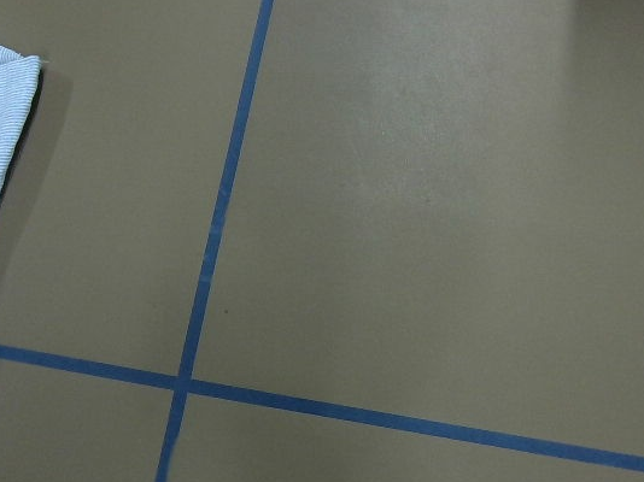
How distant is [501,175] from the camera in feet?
1.397

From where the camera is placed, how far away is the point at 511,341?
1.325ft

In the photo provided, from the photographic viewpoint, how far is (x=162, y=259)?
0.427 meters

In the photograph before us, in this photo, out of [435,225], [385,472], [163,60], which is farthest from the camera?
[163,60]

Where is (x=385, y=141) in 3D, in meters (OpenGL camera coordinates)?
(0.050, 0.078, -0.435)

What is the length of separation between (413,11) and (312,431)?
0.339m

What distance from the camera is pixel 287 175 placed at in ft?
1.424

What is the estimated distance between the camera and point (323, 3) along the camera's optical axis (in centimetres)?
45.8

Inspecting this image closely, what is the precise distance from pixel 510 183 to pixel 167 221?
266 millimetres

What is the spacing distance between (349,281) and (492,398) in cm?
13.2

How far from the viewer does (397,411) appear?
1.310 ft

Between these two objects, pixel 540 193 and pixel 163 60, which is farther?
pixel 163 60

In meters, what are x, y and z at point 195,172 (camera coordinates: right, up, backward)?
(-0.099, 0.053, -0.438)

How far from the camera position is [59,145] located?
449 mm

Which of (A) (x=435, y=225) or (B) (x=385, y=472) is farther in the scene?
(A) (x=435, y=225)

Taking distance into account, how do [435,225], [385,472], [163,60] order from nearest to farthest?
[385,472] → [435,225] → [163,60]

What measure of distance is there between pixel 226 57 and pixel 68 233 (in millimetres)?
187

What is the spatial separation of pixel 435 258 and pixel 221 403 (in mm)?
190

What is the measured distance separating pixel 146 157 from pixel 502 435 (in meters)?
0.339

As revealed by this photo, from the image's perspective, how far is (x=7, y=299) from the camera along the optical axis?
0.428 m

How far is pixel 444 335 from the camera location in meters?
0.407

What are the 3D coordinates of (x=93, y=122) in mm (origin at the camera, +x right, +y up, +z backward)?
(-183, 95, -450)
